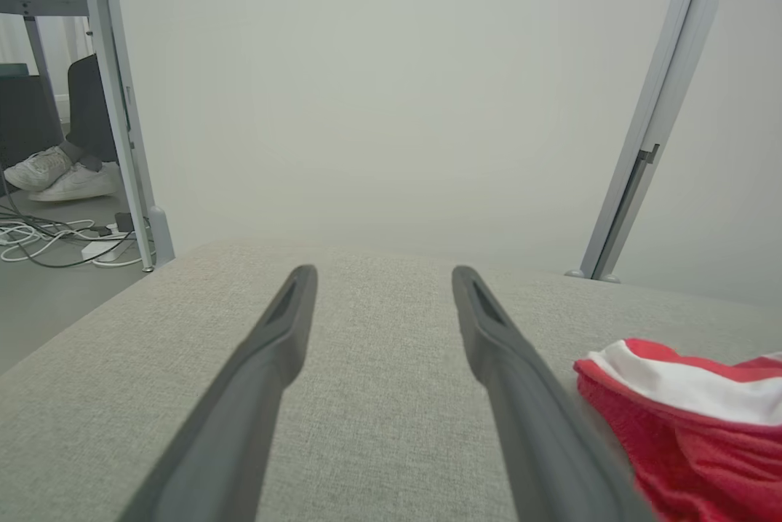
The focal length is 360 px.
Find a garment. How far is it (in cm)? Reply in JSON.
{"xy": [90, 135], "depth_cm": 142.3}
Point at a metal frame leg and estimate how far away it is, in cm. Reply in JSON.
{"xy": [102, 49], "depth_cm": 72.5}
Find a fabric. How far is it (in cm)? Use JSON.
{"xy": [740, 434], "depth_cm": 15.8}
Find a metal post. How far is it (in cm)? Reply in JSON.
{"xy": [35, 44], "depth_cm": 135.7}
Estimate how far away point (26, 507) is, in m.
0.172
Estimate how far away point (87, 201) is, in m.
1.450
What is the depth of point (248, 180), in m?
0.771
